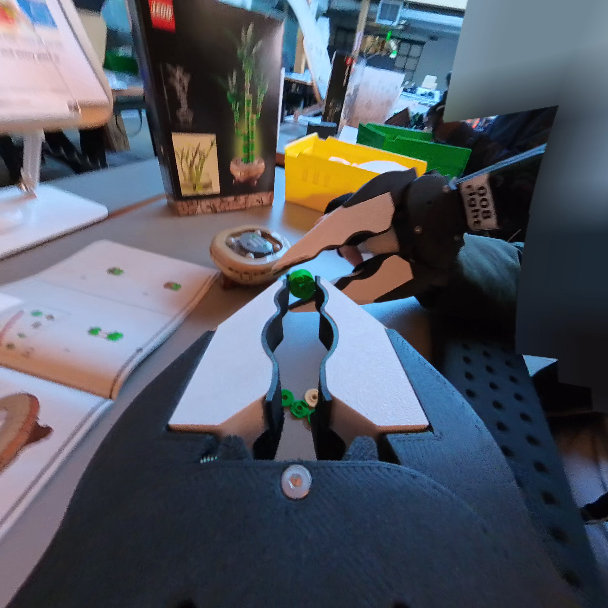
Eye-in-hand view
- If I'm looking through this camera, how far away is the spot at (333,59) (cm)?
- Approximately 99.0 cm.
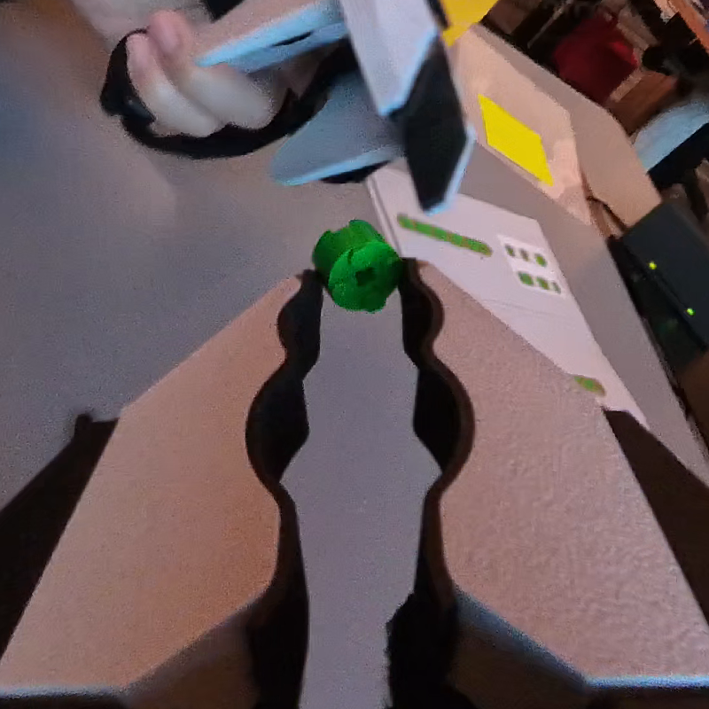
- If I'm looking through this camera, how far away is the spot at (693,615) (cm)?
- Approximately 6.9 cm.
